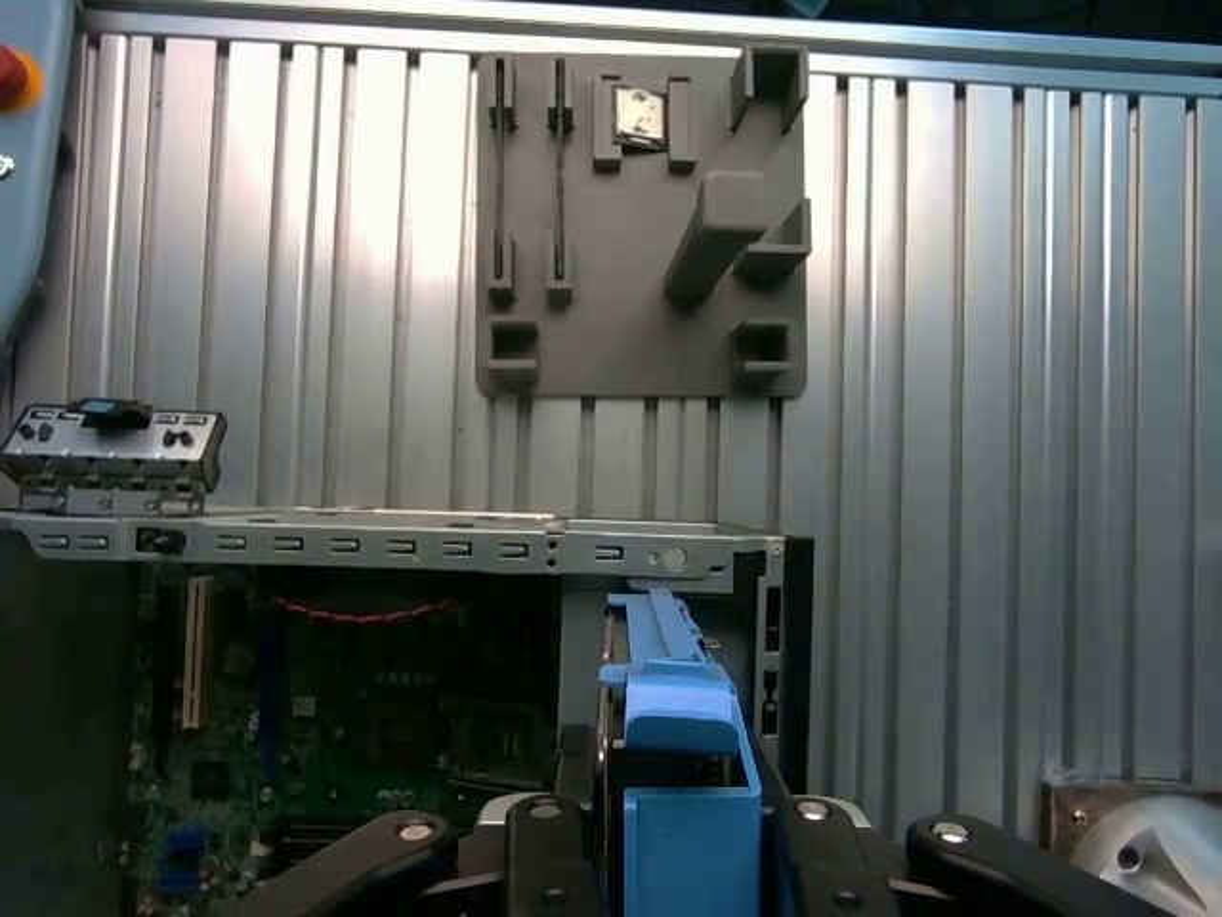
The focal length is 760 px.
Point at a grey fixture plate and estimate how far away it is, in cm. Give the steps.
Pixel: (642, 213)
Endpoints: (643, 56), (643, 398)
Span in pixels = 398 - 56 = 342 px
True span ~ 21.5 cm
Distance from the camera = focal length * true span / span in pixels = 760 * 21.5 / 342 = 47.8 cm
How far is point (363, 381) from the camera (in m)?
0.47
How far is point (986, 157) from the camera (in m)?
0.49
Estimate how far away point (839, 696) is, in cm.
47.2
